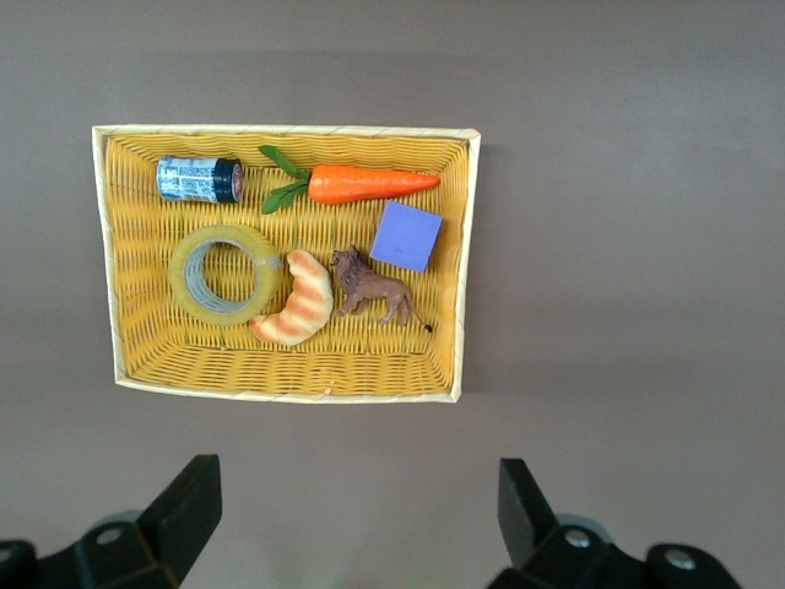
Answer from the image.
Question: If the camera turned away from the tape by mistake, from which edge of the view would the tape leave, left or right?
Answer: left

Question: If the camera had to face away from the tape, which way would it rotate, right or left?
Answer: right

